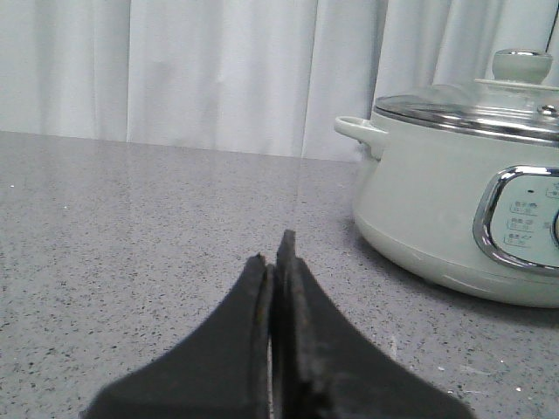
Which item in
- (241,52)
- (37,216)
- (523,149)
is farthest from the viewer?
(241,52)

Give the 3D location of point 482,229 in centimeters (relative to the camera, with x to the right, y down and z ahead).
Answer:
(14.1, 2.7, 30.0)

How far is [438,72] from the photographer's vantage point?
2.449 ft

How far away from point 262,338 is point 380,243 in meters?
0.30

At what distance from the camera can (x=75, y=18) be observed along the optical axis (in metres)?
0.71

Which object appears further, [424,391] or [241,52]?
[241,52]

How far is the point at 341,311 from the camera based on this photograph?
1.007ft

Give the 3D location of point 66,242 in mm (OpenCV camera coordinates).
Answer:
(-186, 46, 377)

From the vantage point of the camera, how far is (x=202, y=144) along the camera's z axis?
786 mm

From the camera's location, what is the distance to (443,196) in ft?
1.03

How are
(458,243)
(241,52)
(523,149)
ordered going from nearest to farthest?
(523,149), (458,243), (241,52)

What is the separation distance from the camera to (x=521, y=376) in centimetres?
25.7

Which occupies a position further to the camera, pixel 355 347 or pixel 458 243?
pixel 458 243

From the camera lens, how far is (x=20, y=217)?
0.42 m

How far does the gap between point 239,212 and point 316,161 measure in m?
0.32

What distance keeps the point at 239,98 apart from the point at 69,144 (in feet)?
0.98

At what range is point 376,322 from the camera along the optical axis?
0.30 metres

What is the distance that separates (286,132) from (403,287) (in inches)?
18.87

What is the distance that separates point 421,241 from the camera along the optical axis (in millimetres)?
331

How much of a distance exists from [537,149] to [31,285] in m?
0.36

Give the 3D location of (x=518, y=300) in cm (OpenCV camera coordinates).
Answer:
(17.4, 8.1, 31.5)

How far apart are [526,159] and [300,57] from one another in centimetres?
51.0
